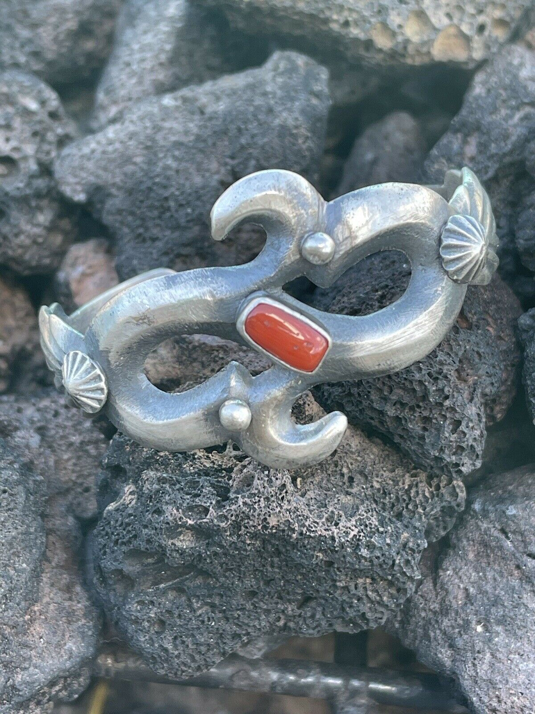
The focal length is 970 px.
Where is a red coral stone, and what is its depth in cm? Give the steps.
Location: (286, 337)
Edges: (248, 314), (323, 359)
Size in pixels = sqrt((323 - 248)**2 + (359 - 314)**2) = 87 px
Physical size ~ 1.1 cm
Distance = focal length * physical size / size in pixels = 970 * 1.1 / 87 = 12.3 cm
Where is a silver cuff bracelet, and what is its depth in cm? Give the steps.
Location: (274, 315)
Edges: (75, 400), (492, 222)
Size in pixels = sqrt((492 - 75)**2 + (400 - 222)**2) = 453 px
Physical size ~ 6.1 cm
Distance = focal length * physical size / size in pixels = 970 * 6.1 / 453 = 13.1 cm
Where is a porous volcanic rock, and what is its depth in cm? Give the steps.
Location: (259, 545)
Edges: (93, 567), (462, 508)
Size in pixels = sqrt((462 - 93)**2 + (567 - 508)**2) = 374 px
Physical size ~ 5.4 cm
Distance = focal length * physical size / size in pixels = 970 * 5.4 / 374 = 14.0 cm
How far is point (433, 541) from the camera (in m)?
0.147
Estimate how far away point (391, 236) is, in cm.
13.0
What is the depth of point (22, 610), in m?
0.141
